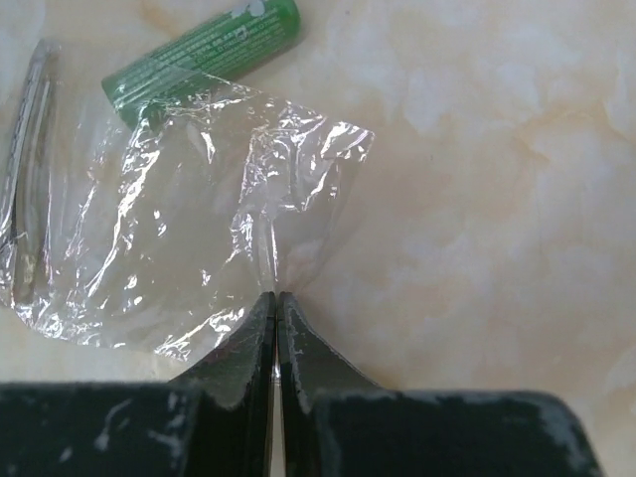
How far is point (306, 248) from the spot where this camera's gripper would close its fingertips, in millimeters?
21

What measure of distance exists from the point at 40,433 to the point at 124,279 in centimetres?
12.8

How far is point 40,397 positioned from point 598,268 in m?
0.176

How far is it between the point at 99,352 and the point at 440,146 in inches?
5.59

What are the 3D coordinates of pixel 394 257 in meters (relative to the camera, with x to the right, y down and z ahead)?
(0.027, 0.007, 0.155)

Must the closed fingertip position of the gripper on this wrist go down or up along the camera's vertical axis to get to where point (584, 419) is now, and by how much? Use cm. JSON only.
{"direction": "down", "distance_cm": 4.3}

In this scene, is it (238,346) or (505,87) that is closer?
(238,346)

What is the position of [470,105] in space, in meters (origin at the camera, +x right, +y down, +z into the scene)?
(0.054, -0.048, 0.158)

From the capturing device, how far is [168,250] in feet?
0.490

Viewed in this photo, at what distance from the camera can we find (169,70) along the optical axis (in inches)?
5.63

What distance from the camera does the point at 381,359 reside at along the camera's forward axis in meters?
0.153

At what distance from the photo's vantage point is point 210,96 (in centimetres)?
14.9

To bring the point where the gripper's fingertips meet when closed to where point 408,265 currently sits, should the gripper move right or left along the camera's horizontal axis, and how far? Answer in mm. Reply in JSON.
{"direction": "right", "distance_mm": 46}

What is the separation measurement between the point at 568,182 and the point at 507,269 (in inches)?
1.52

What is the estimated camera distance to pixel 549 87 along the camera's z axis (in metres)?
0.160

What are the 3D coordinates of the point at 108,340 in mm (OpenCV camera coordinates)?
(-75, 36, 148)

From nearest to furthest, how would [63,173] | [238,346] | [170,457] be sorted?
[170,457] → [238,346] → [63,173]

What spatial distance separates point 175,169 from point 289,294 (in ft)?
0.196

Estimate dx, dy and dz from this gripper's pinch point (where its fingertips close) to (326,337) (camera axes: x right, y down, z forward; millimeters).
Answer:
(17, 13, 4)

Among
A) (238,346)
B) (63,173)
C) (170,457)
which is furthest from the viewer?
(63,173)

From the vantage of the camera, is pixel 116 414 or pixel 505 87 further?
pixel 505 87

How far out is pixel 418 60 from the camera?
0.157 m

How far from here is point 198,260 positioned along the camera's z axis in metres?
0.150

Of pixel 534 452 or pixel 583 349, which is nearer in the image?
pixel 534 452

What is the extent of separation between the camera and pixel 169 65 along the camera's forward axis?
0.469ft

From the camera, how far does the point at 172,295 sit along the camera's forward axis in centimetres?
15.0

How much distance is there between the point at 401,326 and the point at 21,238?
0.139 metres
